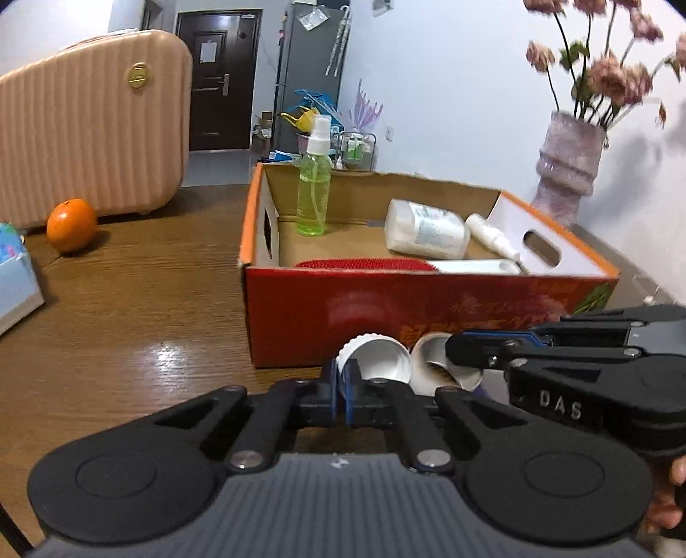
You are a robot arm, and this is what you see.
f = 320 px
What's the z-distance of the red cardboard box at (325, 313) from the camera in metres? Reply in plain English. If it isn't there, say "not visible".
Around 0.17 metres.
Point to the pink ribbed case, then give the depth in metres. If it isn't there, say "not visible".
(94, 125), 0.25 metres
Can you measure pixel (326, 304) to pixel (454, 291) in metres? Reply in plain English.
~0.07 metres
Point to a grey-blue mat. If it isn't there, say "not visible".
not visible
